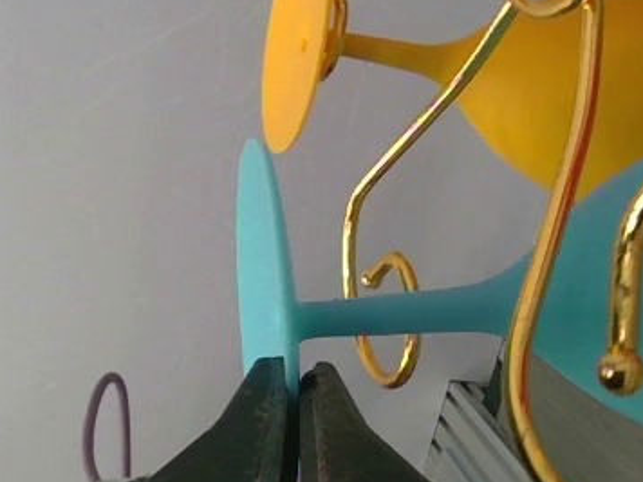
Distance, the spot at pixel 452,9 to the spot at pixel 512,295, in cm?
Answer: approximately 57.1 cm
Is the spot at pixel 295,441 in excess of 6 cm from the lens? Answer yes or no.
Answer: yes
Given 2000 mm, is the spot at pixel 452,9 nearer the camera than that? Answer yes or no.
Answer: yes
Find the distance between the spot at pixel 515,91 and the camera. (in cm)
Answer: approximately 26.0 cm
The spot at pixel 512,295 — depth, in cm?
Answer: approximately 15.3 cm
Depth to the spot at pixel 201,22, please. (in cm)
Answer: approximately 63.2 cm
